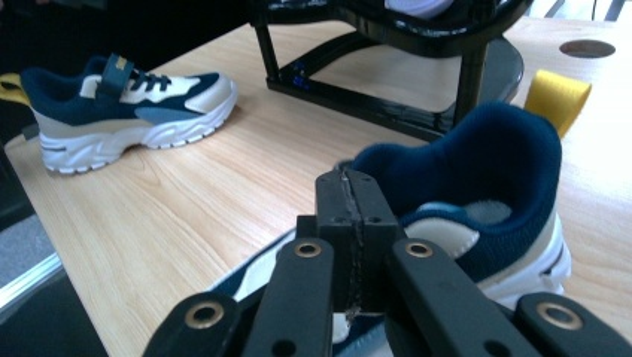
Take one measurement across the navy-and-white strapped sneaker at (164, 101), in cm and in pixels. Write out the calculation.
True span ≈ 20.1 cm
Opposite edges: (39, 123), (235, 89)
Span in pixels = √((235 − 39)² + (123 − 89)²) = 199 px
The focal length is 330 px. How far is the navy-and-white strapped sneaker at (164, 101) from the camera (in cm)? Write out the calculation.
Distance from the camera = focal length × true span ÷ span in pixels = 330 × 20.1 ÷ 199 = 33.3 cm
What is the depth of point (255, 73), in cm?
46.9
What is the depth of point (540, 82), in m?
0.136
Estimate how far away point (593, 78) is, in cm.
32.1
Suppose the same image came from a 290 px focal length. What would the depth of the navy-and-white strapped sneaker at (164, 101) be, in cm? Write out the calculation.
Distance from the camera = focal length × true span ÷ span in pixels = 290 × 20.1 ÷ 199 = 29.3 cm
